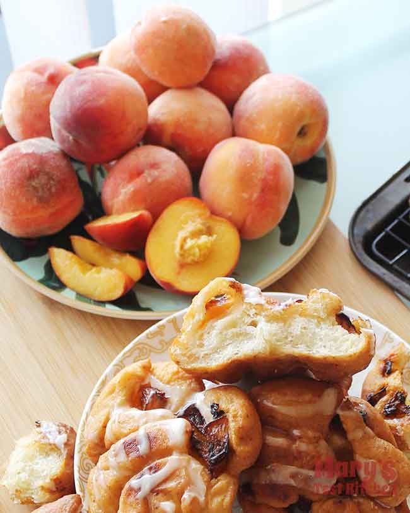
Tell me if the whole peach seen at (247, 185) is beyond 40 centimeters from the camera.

yes

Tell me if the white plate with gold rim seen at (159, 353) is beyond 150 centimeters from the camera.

no

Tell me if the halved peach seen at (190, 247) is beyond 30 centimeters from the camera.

yes

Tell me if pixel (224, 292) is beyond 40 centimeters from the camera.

yes

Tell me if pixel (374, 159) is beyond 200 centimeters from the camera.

no

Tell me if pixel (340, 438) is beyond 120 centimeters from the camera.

no

